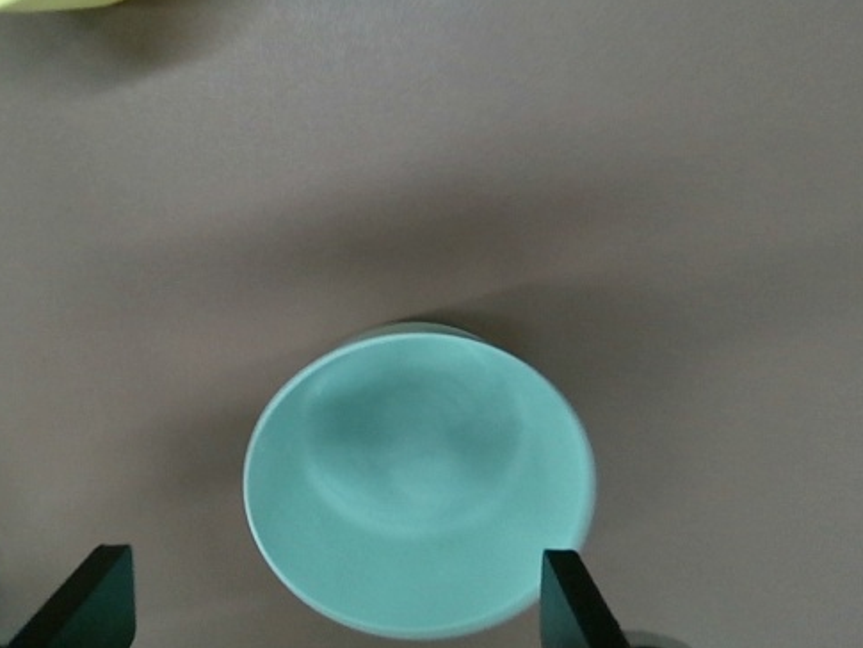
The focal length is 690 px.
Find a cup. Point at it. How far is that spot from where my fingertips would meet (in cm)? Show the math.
Where the fingertips would meet: at (341, 560), depth ~ 16.4 cm
Cup: at (417, 465), depth ~ 28.7 cm
Ahead = object depth - fingertip depth = 28.7 - 16.4 = 12.3 cm
Right of the fingertips ~ 2.4 cm
Down from the fingertips ~ 0.7 cm
Distance = sqrt(ahead**2 + right**2 + down**2) = sqrt(12.3**2 + 2.4**2 + 0.7**2) = 12.6 cm
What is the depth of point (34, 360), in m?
0.272
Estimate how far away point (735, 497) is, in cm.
28.7
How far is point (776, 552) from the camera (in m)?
0.295
